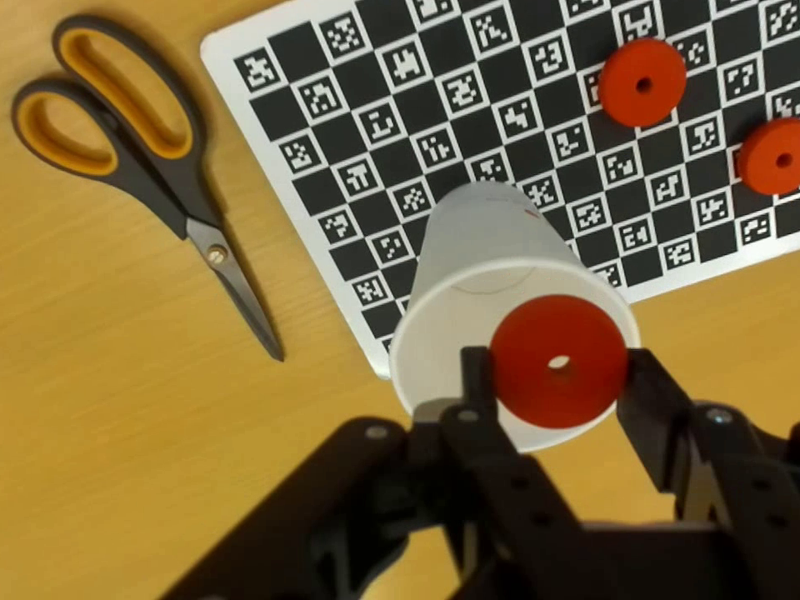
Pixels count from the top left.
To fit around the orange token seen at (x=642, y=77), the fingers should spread 0.04 m.
